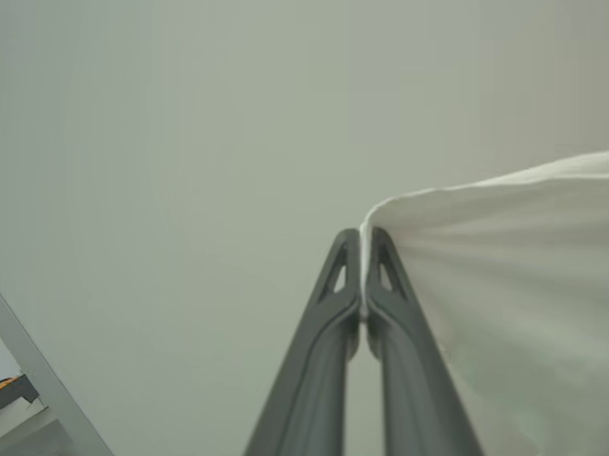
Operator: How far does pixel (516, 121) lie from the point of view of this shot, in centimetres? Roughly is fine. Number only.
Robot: 36
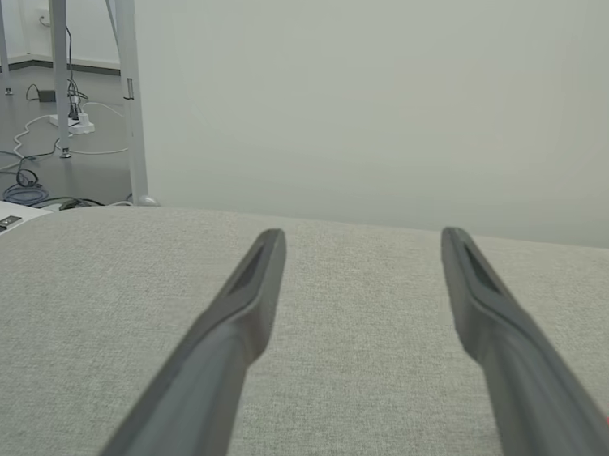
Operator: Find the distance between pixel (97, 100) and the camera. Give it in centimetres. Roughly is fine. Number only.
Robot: 226
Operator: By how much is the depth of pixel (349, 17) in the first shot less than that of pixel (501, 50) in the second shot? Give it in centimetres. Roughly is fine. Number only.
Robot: 23
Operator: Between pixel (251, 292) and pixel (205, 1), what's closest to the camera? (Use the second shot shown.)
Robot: pixel (251, 292)
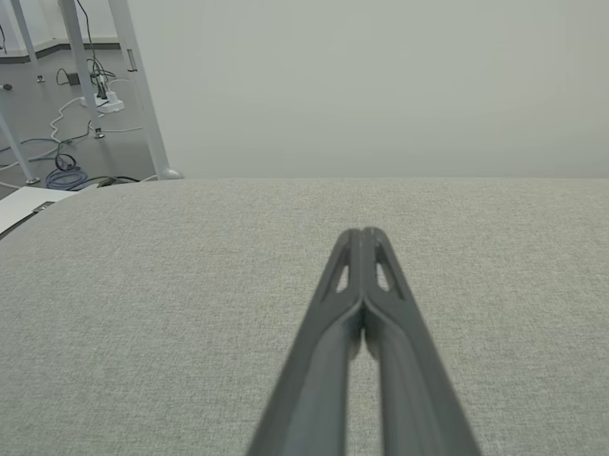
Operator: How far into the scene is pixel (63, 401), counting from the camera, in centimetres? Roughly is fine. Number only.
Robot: 25
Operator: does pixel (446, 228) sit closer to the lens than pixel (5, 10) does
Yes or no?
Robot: yes
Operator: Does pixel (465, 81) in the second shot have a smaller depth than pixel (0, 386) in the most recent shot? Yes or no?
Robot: no
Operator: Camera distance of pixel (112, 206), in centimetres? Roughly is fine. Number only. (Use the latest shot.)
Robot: 44
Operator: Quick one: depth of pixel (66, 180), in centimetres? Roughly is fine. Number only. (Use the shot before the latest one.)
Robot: 139
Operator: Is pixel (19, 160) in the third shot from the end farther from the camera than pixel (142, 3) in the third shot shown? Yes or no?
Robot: no
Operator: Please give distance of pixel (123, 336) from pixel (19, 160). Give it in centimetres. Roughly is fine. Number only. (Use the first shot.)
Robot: 18
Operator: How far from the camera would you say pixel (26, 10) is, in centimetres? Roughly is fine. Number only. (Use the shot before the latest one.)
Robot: 262
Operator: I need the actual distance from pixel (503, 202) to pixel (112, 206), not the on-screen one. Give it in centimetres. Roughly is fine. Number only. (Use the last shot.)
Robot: 41
